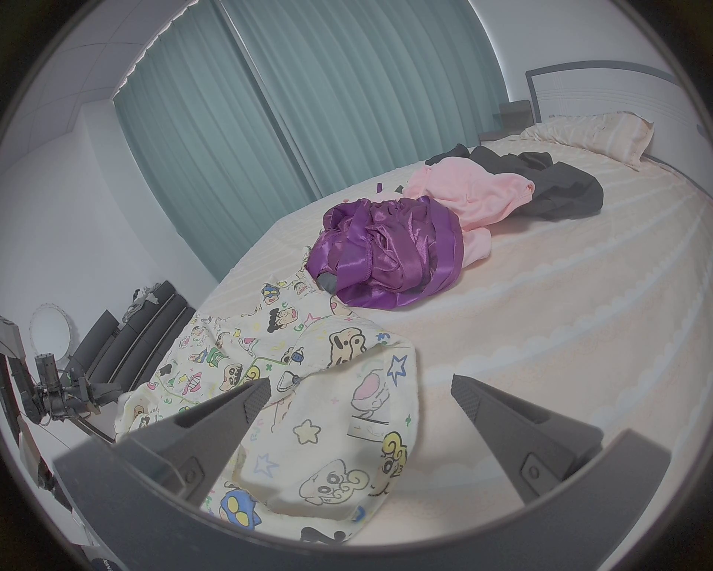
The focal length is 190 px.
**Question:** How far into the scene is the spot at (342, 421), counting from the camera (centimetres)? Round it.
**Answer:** 13

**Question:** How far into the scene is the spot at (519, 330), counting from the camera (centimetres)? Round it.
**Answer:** 13

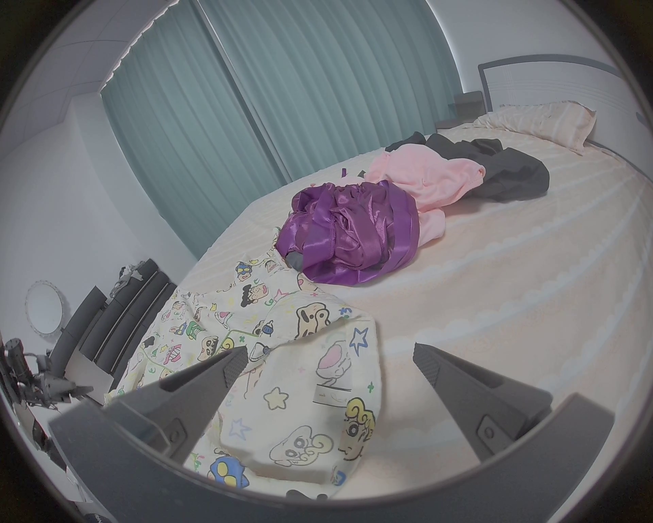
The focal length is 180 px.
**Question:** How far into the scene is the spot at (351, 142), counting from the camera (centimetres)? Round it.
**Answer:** 122

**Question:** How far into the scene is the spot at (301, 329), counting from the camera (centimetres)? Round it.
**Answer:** 17

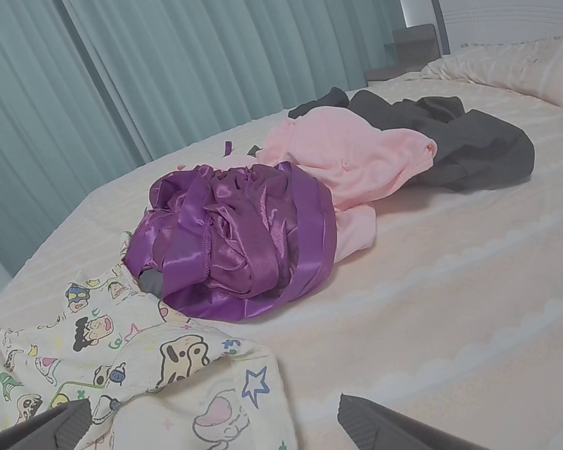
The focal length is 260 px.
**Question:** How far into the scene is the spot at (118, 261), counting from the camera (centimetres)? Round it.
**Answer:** 34

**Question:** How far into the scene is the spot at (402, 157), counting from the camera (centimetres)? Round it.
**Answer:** 25

